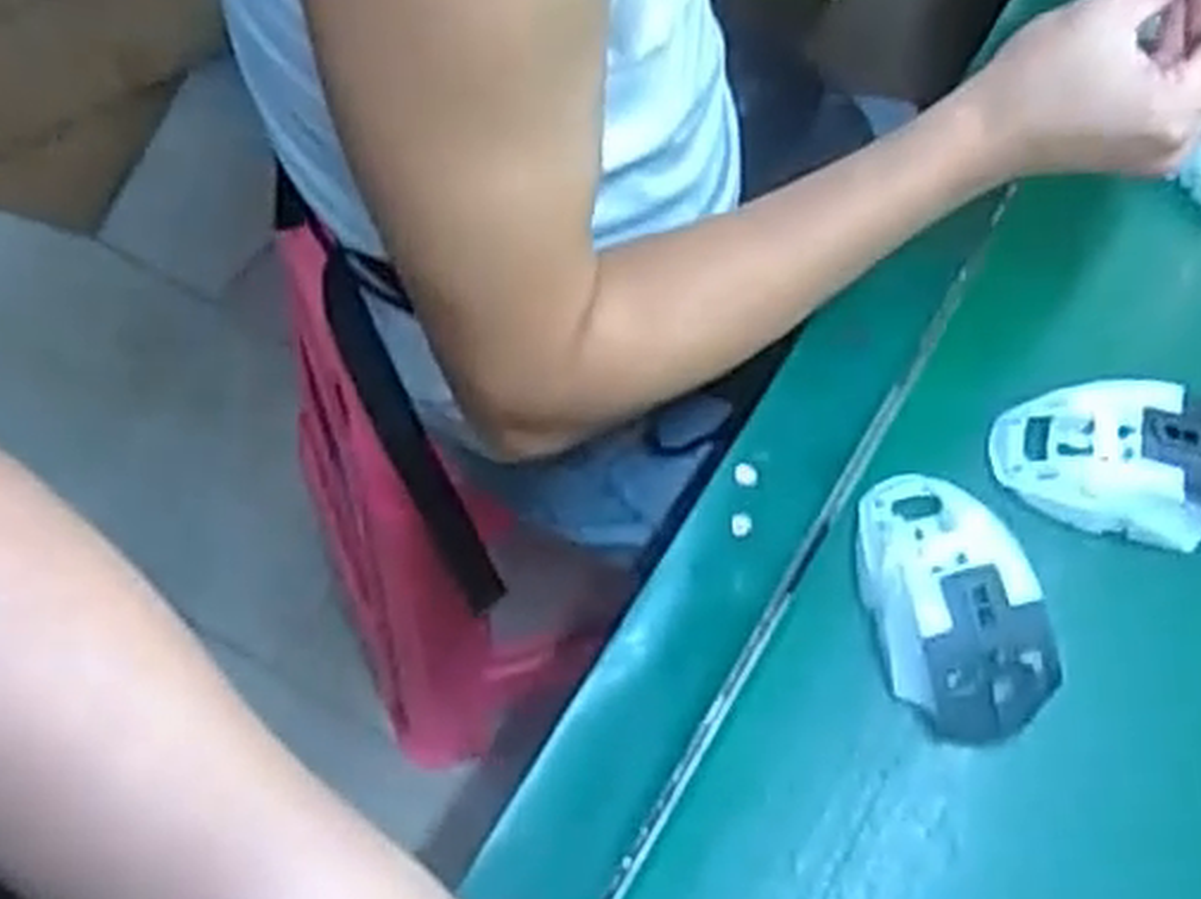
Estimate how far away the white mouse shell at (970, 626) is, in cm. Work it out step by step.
Edges: (912, 474), (997, 744)
Real size ≈ 11.8 cm
Apparent size = √((997 − 912)² + (744 − 474)²) = 283 px
Focal length ≈ 1390 px
Depth = focal length × real size / apparent size = 1390 × 11.8 / 283 = 58.0 cm
